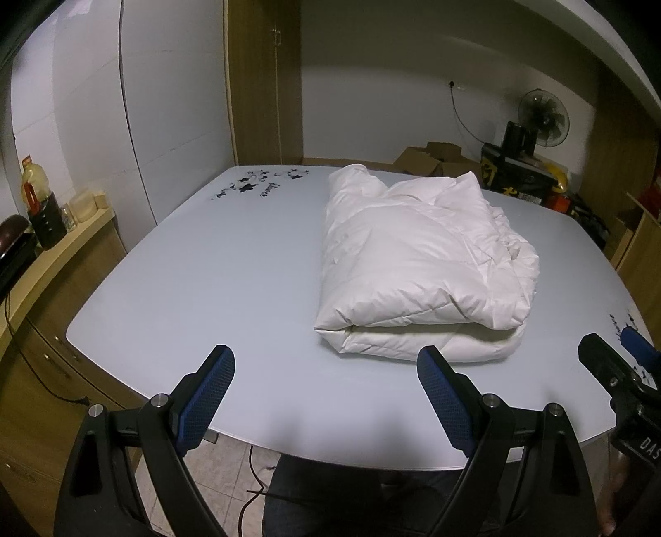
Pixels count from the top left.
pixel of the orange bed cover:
Not in the image.
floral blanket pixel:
Floral blanket not visible.
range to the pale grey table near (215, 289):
35.5 cm.
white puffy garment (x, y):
(422, 264)
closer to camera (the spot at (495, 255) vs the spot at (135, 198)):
The spot at (495, 255).
